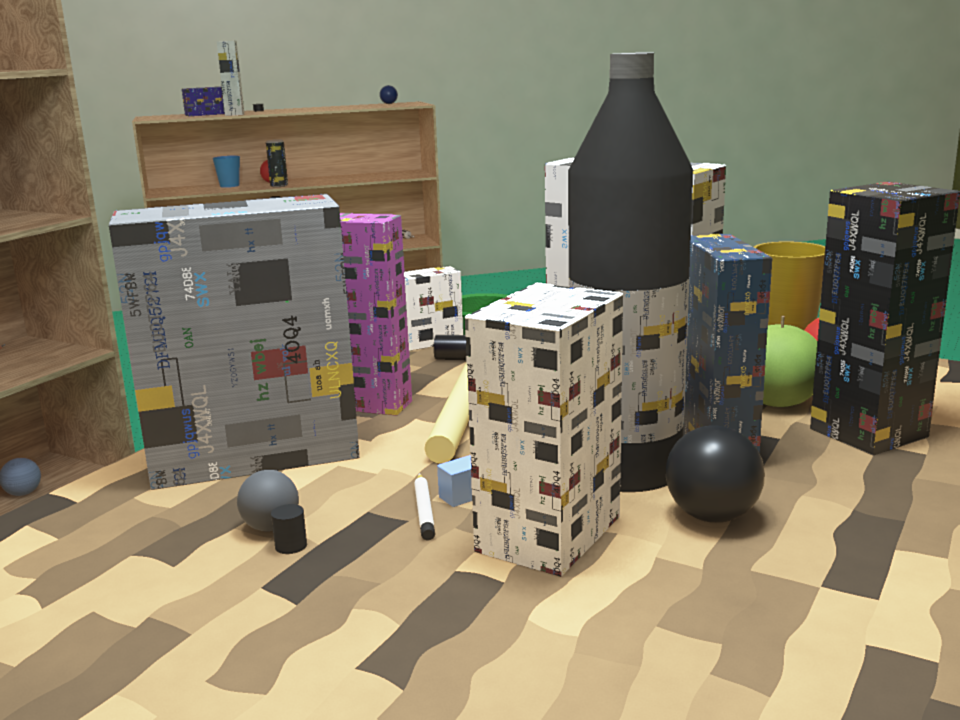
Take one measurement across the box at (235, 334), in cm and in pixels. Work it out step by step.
Actual size ≈ 16.2 cm
Opposite edges: (129, 351), (347, 317)
Apparent size = √((347 − 129)² + (351 − 317)²) = 221 px
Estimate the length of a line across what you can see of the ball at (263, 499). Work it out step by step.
Actual size ≈ 4.1 cm
Opposite edges: (244, 520), (287, 476)
Apparent size = √((287 − 244)² + (520 − 476)²) = 62 px
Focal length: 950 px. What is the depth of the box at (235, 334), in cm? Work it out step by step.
Distance = focal length × actual size / apparent size = 950 × 16.2 / 221 = 69.6 cm
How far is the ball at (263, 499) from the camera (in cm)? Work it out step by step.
Distance = focal length × actual size / apparent size = 950 × 4.1 / 62 = 62.8 cm
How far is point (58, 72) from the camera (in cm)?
160.3
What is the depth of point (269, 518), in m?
0.65
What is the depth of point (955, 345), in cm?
323.0
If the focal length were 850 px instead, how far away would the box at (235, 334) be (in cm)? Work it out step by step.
Distance = focal length × actual size / apparent size = 850 × 16.2 / 221 = 62.3 cm
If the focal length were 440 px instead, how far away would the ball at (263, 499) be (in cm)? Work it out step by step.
Distance = focal length × actual size / apparent size = 440 × 4.1 / 62 = 29.1 cm
